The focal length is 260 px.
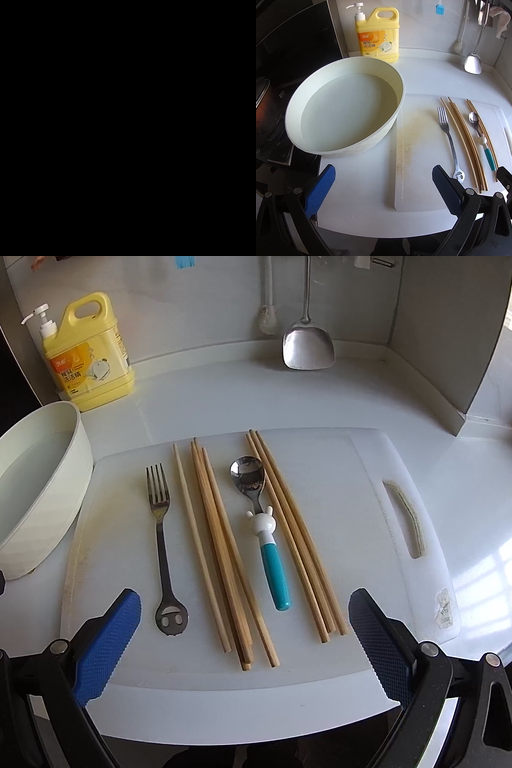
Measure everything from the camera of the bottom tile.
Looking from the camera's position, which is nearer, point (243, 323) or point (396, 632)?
point (396, 632)

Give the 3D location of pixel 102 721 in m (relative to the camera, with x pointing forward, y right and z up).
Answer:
(0.145, -0.136, -0.186)

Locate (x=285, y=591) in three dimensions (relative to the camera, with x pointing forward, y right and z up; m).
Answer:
(0.183, 0.022, -0.057)

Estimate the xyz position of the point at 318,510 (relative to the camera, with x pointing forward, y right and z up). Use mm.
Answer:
(248, 60, 2)

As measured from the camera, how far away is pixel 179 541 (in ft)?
0.767

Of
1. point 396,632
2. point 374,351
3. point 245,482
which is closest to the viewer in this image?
point 396,632

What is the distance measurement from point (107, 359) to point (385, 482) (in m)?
0.460

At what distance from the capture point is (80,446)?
0.832 feet

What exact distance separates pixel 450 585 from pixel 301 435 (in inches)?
9.54

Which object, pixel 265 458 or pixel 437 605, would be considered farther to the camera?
pixel 265 458

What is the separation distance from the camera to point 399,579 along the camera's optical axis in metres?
0.207

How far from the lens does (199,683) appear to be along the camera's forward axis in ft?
0.548

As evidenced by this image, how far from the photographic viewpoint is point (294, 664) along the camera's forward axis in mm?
174

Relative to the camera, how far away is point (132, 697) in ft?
0.526

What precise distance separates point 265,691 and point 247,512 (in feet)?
0.515

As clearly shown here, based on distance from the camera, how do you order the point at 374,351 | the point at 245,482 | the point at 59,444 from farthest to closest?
the point at 374,351, the point at 59,444, the point at 245,482

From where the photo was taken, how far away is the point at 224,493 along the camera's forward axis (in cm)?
26.0

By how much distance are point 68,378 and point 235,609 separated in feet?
1.533

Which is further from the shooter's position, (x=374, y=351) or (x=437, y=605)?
(x=374, y=351)

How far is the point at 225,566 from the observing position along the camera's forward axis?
209 millimetres

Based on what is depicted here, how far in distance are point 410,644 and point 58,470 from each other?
0.996 feet

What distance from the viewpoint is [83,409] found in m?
0.394

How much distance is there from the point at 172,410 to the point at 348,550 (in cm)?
31.9
